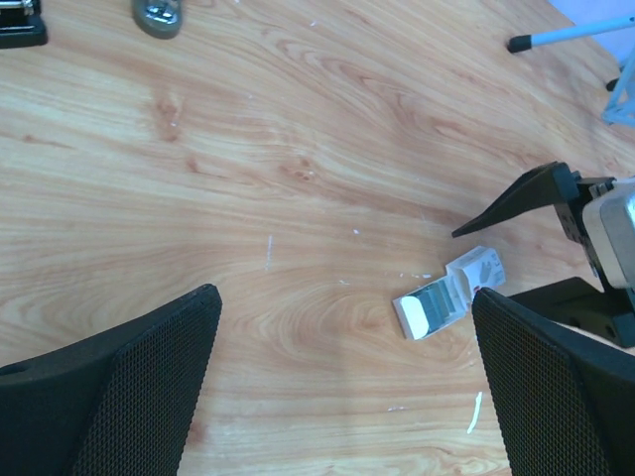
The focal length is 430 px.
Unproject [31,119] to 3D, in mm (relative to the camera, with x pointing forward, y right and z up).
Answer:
(215, -137, 57)

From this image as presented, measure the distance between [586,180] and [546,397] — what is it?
217 mm

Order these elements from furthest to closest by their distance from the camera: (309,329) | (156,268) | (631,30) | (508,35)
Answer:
1. (631,30)
2. (508,35)
3. (309,329)
4. (156,268)

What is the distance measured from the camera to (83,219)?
213mm

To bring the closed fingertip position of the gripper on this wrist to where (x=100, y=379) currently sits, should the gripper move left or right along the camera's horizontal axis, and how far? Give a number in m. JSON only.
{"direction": "left", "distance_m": 0.050}

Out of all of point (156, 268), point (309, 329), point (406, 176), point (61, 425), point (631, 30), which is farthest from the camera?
point (631, 30)

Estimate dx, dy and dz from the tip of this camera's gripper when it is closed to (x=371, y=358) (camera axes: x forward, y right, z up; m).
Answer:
(0.125, 0.025, -0.058)

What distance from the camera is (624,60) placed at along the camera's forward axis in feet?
2.56

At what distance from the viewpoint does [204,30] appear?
0.937ft

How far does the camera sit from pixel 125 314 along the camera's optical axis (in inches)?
8.22

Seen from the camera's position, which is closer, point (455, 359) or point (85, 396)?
point (85, 396)

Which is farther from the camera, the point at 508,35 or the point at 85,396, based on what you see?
the point at 508,35

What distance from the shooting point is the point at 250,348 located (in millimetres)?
235

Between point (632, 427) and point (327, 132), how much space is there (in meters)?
0.28

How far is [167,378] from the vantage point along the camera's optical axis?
4.36 inches

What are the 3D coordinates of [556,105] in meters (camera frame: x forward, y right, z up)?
(0.558, 0.324, 0.180)

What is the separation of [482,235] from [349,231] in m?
0.15

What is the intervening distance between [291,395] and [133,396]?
0.514 feet

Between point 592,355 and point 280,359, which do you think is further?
point 280,359

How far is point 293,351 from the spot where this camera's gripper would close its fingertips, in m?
0.11

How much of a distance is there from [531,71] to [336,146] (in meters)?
0.39

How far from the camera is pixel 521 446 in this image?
105mm

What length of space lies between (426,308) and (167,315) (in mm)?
217

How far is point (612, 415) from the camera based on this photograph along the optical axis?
68 millimetres

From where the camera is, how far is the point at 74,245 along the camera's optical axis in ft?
0.68

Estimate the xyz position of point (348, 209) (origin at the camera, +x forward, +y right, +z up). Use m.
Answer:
(0.304, 0.023, 0.020)

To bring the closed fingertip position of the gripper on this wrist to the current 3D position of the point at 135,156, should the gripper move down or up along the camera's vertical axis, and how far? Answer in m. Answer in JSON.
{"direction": "up", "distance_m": 0.064}
